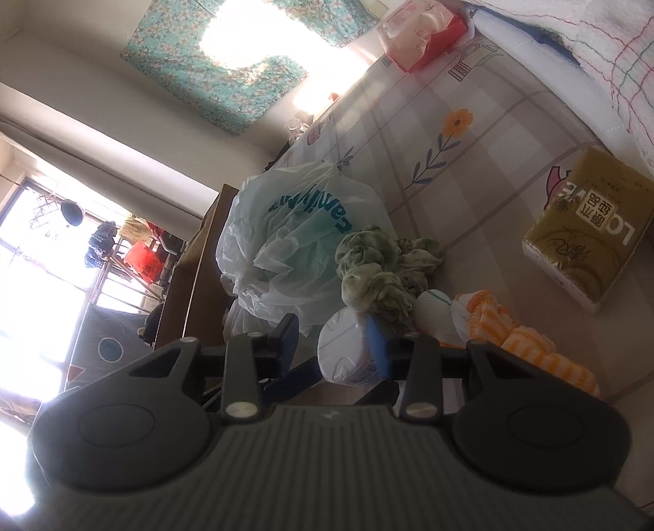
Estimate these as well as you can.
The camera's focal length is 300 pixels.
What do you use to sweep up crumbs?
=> A broom and dustpan
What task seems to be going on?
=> Tidying items on a bed
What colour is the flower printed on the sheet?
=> The flower is orange.
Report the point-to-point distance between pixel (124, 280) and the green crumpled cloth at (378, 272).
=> Approximately 296.8 cm.
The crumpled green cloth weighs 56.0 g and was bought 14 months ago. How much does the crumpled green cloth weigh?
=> The crumpled green cloth weighs 56.0 g.
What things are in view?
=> There is a plastic bag, a crumpled green cloth, an orange-and-white striped cloth, a tissue pack, a red and pink pack, a checked sheet and a patterned curtain.
